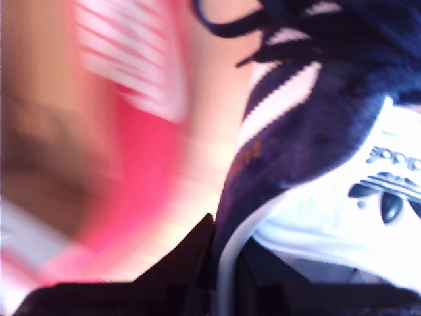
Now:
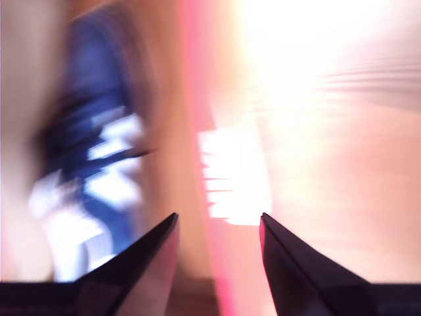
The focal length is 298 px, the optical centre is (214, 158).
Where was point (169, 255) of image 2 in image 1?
on the gripper
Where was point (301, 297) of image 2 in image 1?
on the gripper
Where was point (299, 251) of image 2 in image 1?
on the gripper
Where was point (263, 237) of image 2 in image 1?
on the gripper
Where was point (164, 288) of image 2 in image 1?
on the gripper
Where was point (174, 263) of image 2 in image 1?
on the gripper
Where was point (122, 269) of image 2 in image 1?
on the gripper
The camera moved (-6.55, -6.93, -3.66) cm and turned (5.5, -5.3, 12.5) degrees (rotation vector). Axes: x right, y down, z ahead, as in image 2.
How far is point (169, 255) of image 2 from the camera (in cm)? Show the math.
Match in image 1: it moves with the camera, so can't triangulate
Depth by eye ≈ 11.2 cm
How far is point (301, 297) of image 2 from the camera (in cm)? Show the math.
Match in image 1: it moves with the camera, so can't triangulate
Depth by eye ≈ 8.6 cm
